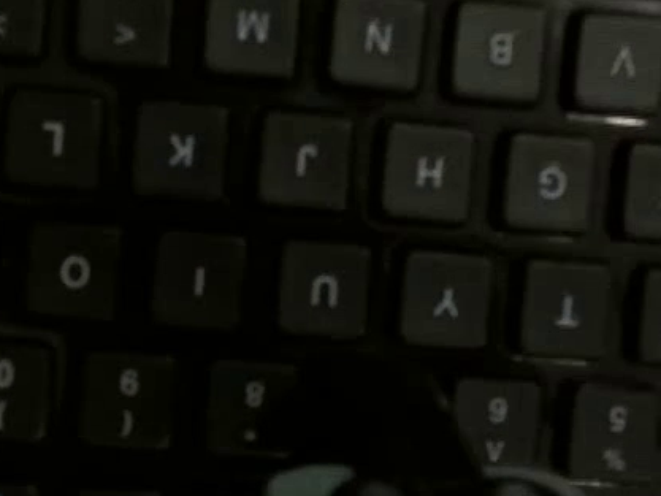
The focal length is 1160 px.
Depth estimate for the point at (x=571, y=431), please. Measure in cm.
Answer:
Around 18.5cm
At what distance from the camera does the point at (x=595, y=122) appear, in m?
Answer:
Around 0.188m
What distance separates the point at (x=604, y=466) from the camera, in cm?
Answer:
Around 18.6cm
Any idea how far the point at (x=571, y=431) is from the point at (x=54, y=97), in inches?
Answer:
Around 3.7in
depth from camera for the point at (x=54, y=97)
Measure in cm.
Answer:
Around 16.9cm
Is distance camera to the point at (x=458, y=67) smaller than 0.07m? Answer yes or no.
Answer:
No
